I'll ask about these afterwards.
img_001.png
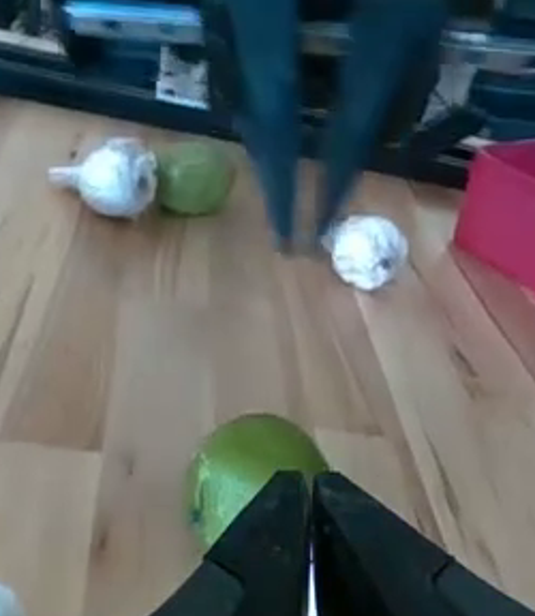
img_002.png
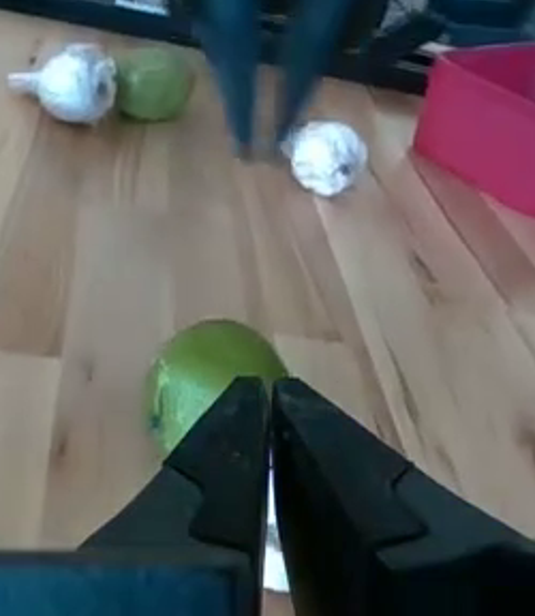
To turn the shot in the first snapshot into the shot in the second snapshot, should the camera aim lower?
yes
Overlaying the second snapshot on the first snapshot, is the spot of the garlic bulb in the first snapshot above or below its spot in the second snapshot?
below
